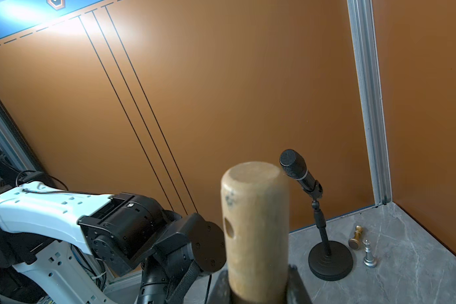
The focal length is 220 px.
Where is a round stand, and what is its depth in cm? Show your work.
Pixel: (330, 268)
Edge pixels: (308, 260), (352, 260)
Size in pixels = 352 - 308 = 44 px
Real size ≈ 11.1 cm
Depth = focal length * real size / size in pixels = 220 * 11.1 / 44 = 55.5 cm
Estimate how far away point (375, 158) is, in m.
0.717
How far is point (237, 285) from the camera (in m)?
0.075
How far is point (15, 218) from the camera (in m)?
0.312
